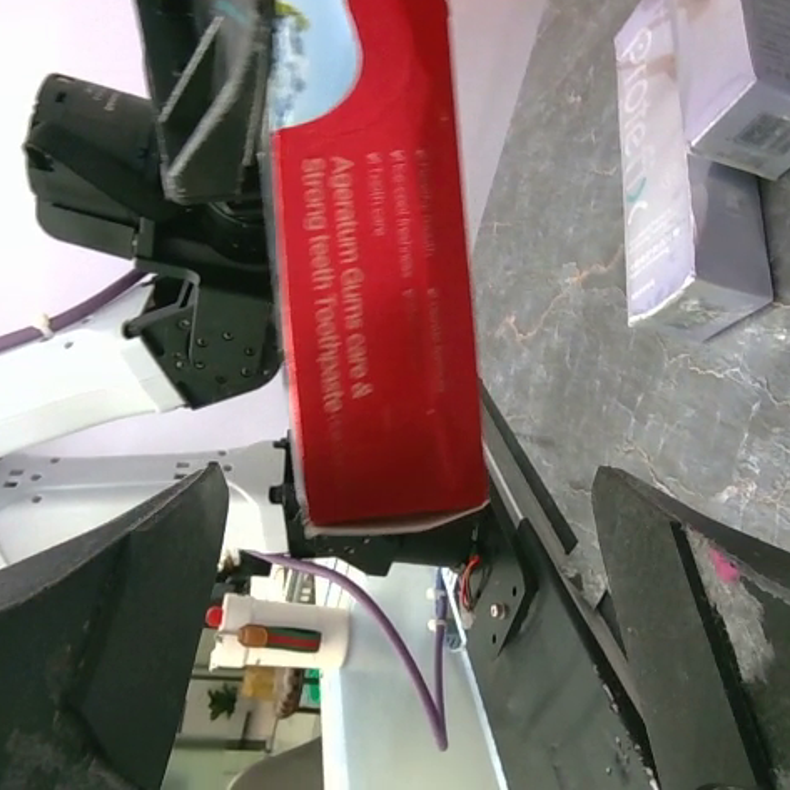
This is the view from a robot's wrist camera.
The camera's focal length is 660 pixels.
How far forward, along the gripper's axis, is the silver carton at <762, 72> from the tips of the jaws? around 14.1 cm
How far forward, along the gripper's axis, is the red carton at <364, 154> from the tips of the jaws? around 4.1 cm
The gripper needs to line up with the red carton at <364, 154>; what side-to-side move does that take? 0.9 cm to the left
